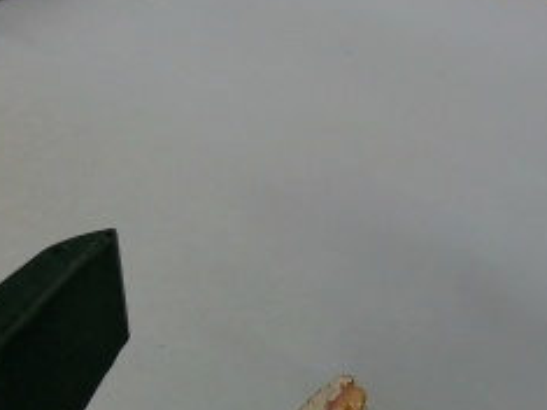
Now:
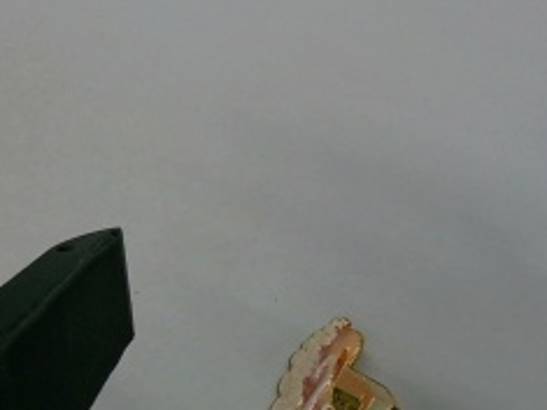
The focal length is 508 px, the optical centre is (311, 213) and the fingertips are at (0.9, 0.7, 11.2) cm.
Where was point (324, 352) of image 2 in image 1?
[330, 407]
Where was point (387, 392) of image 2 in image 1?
out of view
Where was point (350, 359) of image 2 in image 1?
out of view
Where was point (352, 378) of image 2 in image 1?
out of view
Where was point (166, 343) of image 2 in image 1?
[186, 395]
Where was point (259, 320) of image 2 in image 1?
[271, 375]
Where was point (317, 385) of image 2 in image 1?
out of view
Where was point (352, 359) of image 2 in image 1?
out of view
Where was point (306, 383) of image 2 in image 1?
out of view
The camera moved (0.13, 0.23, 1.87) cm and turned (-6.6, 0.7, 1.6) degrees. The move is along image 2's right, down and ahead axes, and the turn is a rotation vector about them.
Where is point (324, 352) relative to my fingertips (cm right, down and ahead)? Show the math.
In image 1: (330, 407)
Lens distortion: small
Without the rotation = (330, 407) rotated by (6.6, -0.7, -1.6) degrees = (328, 342)
Disparity in y = 342 - 352 = -10 px
Pixels from centre = 342 - 213 = 129 px
Depth = (focal length × move down - pixels from centre × move ahead) / disparity = (508 × 0.23 - 129 × 1.87) / (-10) = (116.84 - 241.23) / (-10) = -124.39 / (-10) = 12.4 cm
Right of the camera = (x - centre x) × depth / focal length = (324 - 311) × 12.4 / 508 = 0.3 cm
Down from the camera = (y - centre y) × depth / focal length = (352 - 213) × 12.4 / 508 = 3.4 cm
From the fingertips = (right, down, depth) - fingertips = (0.3, 3.4, 12.4) - (0.9, 0.7, 11.2) = (-0.6, 2.7, 1.2) cm
Is that point where the fingertips would close? no
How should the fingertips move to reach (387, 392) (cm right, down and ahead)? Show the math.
In image 1: out of view, so can't triangulate
Depth ≈ 11.8 cm
Right of the camera = (x - centre x) × depth / focal length = (387 - 311) × 11.8 / 508 = 1.8 cm
Down from the camera = (y - centre y) × depth / focal length = (392 - 213) × 11.8 / 508 = 4.2 cm
From the fingertips = (right, down, depth) - fingertips = (1.8, 4.2, 11.8) - (0.9, 0.7, 11.2) = (0.9, 3.5, 0.6) cm
Is that point where the fingertips would close? no
